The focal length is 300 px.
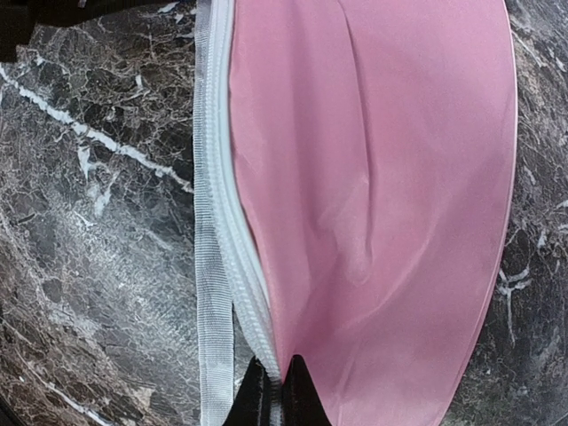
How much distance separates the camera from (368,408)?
145 mm

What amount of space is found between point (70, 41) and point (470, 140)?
270 millimetres

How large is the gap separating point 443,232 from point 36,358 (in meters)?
0.269

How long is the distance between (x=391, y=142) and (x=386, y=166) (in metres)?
0.014

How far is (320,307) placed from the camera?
0.137 metres

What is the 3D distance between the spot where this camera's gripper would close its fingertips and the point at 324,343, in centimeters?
5.3

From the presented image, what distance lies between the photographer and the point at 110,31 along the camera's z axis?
0.155 meters

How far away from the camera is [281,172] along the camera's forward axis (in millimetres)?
135

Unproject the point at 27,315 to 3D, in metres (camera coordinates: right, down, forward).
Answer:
(-0.164, 0.067, 0.147)

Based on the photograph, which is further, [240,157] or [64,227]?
[64,227]

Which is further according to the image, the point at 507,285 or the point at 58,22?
the point at 507,285

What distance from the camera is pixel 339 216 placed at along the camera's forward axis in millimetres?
143

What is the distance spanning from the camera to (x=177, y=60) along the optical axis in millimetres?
155

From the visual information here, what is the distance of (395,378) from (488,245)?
0.315 ft

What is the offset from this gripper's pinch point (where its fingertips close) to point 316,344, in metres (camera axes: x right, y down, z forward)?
(0.019, 0.011, 0.044)

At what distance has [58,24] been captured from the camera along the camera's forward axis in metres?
0.103

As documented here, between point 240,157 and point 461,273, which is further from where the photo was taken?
point 461,273

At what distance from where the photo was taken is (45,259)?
149 millimetres

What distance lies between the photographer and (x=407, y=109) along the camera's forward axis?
0.497ft

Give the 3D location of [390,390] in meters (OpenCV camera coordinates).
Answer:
(0.066, 0.102, 0.146)

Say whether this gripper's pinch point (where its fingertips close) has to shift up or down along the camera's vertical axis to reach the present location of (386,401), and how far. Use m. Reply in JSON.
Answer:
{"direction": "down", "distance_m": 0.058}

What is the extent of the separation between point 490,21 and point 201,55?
8.38 inches

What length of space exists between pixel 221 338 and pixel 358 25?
19.3cm

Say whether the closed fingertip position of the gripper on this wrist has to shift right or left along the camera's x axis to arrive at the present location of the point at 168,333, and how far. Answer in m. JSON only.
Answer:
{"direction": "left", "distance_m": 0.059}

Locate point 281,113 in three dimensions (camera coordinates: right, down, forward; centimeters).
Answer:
(0.3, -4.7, 13.8)
